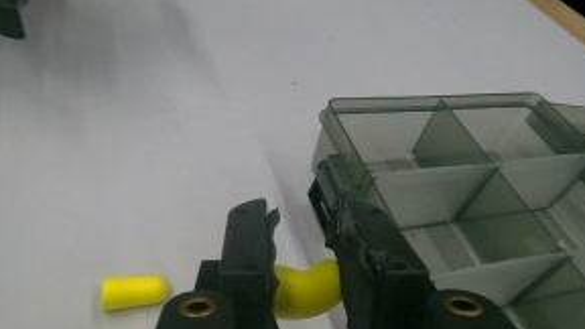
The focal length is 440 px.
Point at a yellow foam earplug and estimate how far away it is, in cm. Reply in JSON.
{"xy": [135, 291], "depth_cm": 16.4}
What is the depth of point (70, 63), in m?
0.264
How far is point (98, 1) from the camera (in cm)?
31.7
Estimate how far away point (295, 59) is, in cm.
30.5
